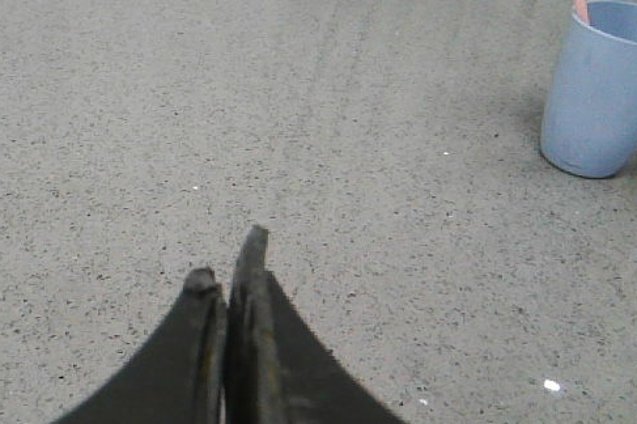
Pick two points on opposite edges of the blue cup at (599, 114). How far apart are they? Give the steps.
True span ≈ 12.2 cm
Opposite edges: (591, 177), (616, 1)
Span in the image = √((616 - 591)² + (177 - 1)²) = 178 px
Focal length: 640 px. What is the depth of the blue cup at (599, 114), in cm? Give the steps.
Depth = focal length × true span / span in the image = 640 × 12.2 / 178 = 43.9 cm
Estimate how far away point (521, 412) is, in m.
0.297
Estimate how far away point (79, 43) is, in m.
0.596
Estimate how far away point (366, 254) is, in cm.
38.0
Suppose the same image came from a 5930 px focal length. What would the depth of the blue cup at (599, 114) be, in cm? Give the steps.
Depth = focal length × true span / span in the image = 5930 × 12.2 / 178 = 406.4 cm
